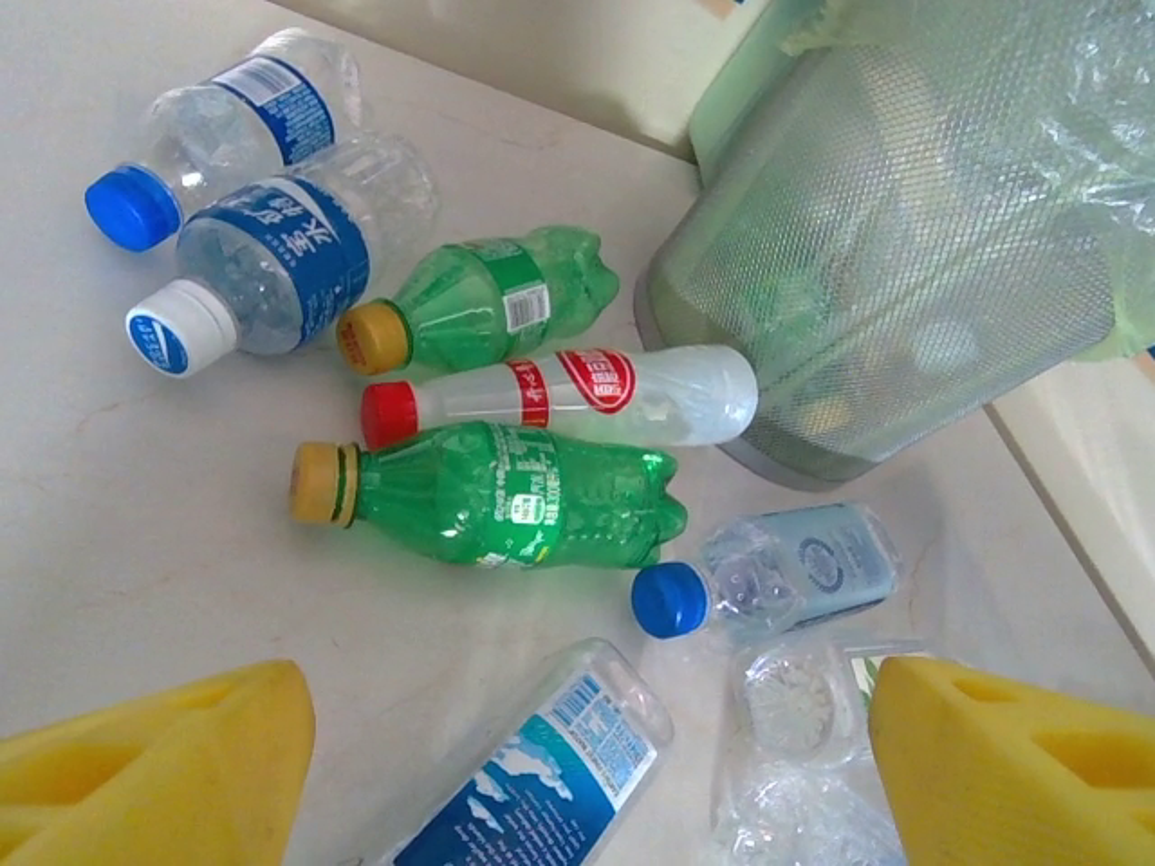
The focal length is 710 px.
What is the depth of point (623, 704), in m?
0.248
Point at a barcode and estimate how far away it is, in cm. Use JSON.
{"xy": [527, 307], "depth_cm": 33.6}
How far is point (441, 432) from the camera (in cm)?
27.2
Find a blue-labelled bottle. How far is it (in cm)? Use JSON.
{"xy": [275, 260], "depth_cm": 26.4}
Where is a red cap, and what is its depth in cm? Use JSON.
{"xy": [390, 401], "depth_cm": 29.5}
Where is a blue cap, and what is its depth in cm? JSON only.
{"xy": [134, 208], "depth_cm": 27.7}
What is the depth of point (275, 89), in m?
0.322
